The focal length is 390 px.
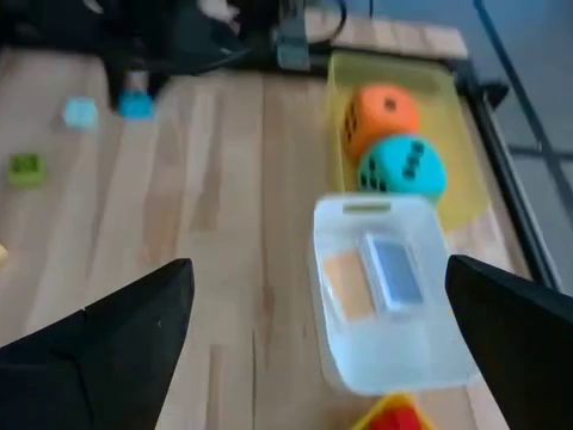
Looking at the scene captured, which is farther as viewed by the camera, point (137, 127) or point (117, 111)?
point (137, 127)

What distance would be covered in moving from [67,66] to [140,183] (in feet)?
0.77

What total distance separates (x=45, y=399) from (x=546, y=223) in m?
1.96

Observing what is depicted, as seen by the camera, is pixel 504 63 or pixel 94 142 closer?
pixel 94 142

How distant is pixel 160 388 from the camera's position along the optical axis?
0.281 ft

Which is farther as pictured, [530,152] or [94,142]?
[530,152]

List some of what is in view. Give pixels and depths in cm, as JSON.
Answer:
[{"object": "white tray", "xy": [390, 356], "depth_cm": 41.6}]

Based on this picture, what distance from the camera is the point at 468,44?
2.23 metres

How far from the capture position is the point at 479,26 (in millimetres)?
2355

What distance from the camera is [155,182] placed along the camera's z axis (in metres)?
0.48

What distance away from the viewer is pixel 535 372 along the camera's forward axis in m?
0.07

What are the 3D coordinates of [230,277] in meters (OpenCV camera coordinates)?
(-0.062, 0.070, 0.438)

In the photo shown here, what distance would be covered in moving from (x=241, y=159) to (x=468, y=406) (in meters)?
0.39

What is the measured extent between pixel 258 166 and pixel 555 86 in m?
2.37

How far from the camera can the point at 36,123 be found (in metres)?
0.50

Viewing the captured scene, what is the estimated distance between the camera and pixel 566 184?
5.834 ft

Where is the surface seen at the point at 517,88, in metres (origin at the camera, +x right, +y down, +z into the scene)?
(1.269, -0.691, 2.095)

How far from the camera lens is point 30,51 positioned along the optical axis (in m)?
0.56
